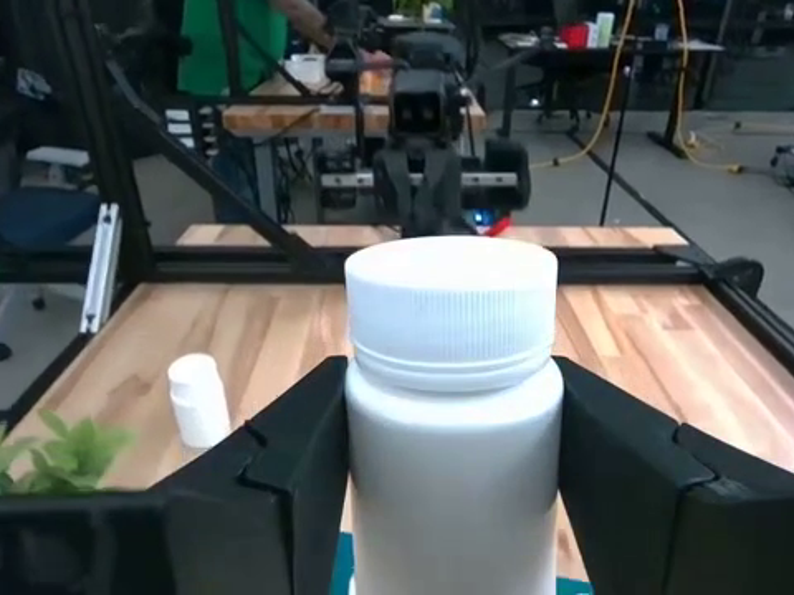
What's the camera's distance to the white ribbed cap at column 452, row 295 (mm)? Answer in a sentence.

The z-distance from the camera to the white ribbed cap at column 452, row 295 is 74 mm.

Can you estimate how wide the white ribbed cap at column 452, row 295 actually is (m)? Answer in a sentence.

The true width of the white ribbed cap at column 452, row 295 is 0.032 m.

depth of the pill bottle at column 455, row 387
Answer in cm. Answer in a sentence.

The depth of the pill bottle at column 455, row 387 is 7.8 cm.

